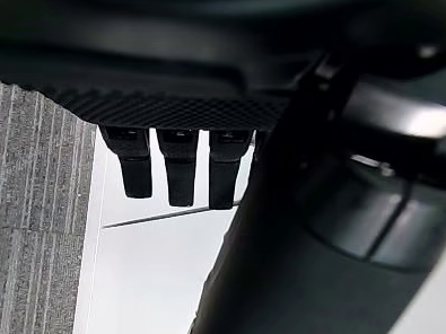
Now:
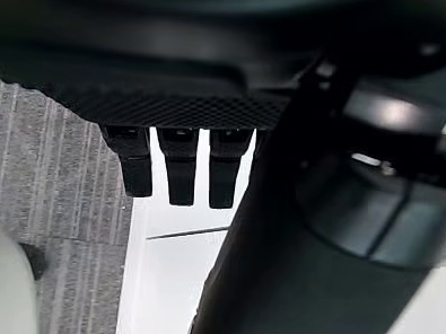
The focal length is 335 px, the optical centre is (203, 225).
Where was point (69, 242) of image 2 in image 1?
[20, 231]
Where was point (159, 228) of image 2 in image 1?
[116, 216]
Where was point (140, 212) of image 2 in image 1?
[96, 200]
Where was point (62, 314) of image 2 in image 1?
[14, 307]
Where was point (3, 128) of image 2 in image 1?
out of view
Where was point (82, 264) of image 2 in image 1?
[35, 255]
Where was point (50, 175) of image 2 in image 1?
out of view
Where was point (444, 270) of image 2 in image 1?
hidden
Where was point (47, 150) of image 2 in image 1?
out of view
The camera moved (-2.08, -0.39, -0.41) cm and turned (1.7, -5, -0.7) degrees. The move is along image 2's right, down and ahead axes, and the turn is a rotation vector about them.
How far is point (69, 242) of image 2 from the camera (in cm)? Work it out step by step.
In image 1: (20, 231)
Lens distortion: small
Corrected for the turn = (20, 231) rotated by (-1.7, 5, 0.7) degrees = (56, 239)
Shift in x = 56 − 69 = -13 px
Pixels from centre = 56 − 203 = -147 px
Depth = (focal length × move right − pixels from centre × move ahead) ÷ shift = (335 × (-2.08) − (-147) × (-0.41)) ÷ (-13) = (-696.8 − 60.27) ÷ (-13) = -757.07 ÷ (-13) = 58.2 cm
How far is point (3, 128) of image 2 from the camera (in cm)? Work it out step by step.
In image 1: out of view, so can't triangulate
Depth by eye ≈ 55.9 cm
